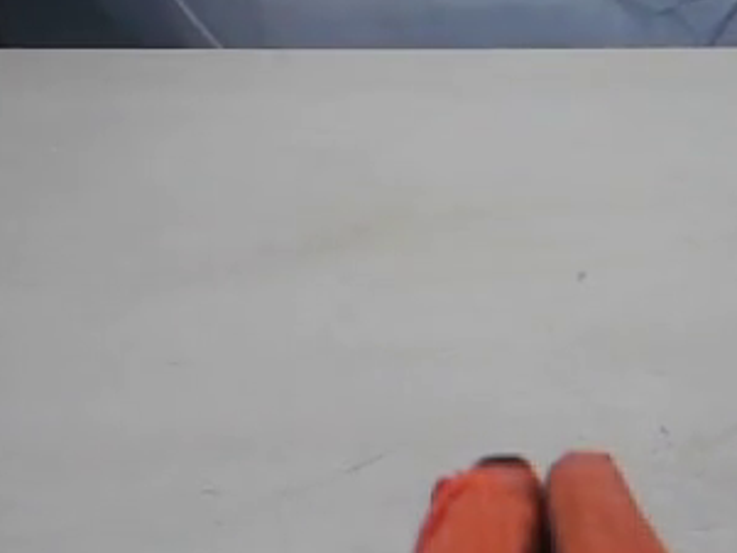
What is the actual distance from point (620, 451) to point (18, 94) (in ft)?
1.229

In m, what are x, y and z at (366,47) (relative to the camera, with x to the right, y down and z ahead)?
(-0.001, -0.135, 0.712)

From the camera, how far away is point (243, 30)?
71.9 centimetres

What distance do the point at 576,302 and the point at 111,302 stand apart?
0.174 meters

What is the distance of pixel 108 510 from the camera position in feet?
1.242

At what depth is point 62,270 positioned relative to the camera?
0.487 metres

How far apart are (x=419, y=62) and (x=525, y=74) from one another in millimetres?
57

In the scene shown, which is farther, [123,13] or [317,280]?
[123,13]

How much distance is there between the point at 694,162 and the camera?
1.778 feet

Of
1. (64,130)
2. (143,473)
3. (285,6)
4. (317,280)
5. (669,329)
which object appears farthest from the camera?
(285,6)

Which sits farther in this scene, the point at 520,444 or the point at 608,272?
the point at 608,272

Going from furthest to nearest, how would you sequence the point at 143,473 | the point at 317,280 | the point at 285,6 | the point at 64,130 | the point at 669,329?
1. the point at 285,6
2. the point at 64,130
3. the point at 317,280
4. the point at 669,329
5. the point at 143,473

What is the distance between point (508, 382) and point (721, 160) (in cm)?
19.3

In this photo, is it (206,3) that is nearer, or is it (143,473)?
(143,473)

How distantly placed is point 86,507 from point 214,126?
249 mm

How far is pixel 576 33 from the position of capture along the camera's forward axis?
705mm

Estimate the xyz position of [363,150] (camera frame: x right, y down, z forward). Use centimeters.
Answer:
(-0.2, -5.9, 56.2)

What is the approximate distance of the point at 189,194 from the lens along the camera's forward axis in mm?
532

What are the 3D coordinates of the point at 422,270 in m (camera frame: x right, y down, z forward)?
(0.021, -0.002, 0.476)

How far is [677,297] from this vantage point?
45.6 centimetres

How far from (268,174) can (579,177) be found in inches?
5.46

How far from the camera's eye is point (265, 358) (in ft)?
1.428

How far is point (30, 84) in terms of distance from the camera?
0.630 m
